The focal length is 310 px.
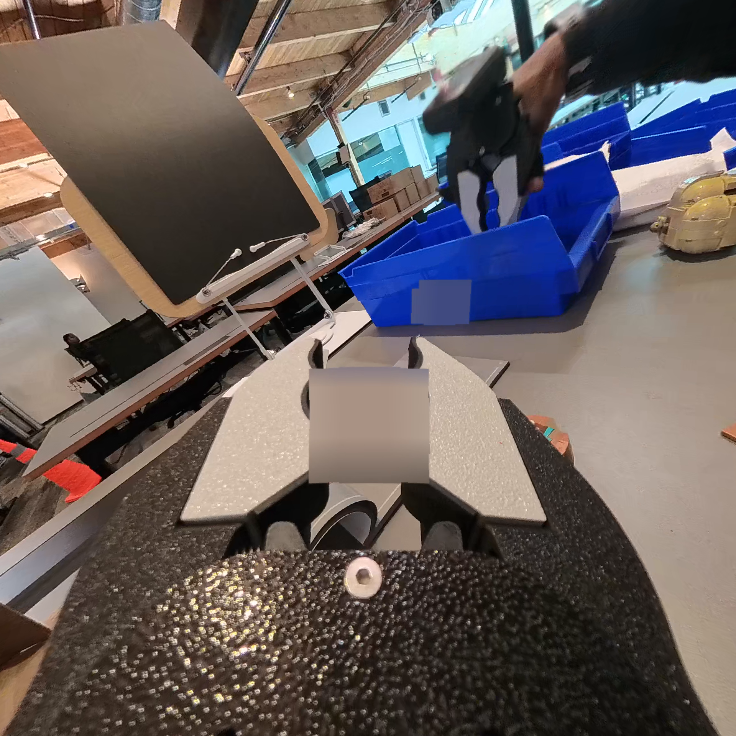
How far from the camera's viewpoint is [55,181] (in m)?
4.766

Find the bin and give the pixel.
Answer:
(518, 278)

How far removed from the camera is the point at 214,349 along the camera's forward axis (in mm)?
1531

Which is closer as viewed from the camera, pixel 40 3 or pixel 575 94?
pixel 575 94

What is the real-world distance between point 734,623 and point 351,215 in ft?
10.764

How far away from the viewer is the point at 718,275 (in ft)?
0.845

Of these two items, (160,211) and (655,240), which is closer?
(655,240)

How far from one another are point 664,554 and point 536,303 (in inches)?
9.13

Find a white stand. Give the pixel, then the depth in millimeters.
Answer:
[257, 268], 505 millimeters

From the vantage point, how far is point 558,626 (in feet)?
0.145

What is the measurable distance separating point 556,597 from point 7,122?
5.957 meters

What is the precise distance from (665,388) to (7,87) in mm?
810

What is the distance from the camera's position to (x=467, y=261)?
31.8 centimetres

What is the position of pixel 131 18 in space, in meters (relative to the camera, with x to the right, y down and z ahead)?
(-1.723, -2.541, 2.248)

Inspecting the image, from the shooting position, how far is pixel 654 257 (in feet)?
1.049

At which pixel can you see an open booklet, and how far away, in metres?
[350,513], 0.184 metres

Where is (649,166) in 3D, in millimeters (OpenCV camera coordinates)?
(372, -266, 408)

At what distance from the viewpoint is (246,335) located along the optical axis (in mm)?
1668

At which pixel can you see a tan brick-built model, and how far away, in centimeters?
[696,215], 27.1 centimeters

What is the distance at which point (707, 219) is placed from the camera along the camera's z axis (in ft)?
0.876

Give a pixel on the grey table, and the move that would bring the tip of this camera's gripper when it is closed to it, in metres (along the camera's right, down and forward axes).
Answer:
[617, 398], offset (0.166, 0.031, 0.062)
